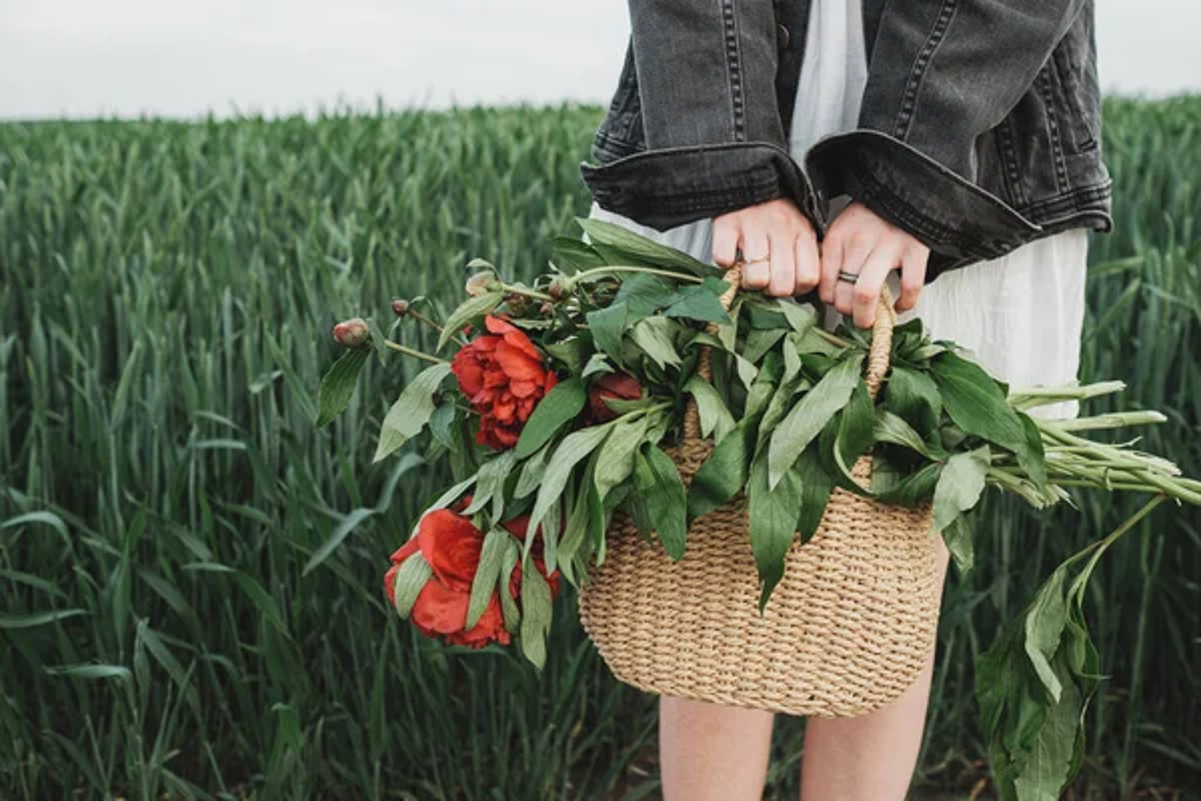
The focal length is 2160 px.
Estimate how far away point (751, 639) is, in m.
1.666
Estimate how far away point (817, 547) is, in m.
1.661
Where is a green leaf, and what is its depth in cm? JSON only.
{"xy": [771, 523], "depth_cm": 157.6}
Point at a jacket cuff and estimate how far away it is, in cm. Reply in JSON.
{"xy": [917, 197], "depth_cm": 169.6}
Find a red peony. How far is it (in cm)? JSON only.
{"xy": [457, 579], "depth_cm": 168.6}
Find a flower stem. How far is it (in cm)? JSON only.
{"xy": [635, 269], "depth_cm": 169.5}
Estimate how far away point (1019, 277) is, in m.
1.908
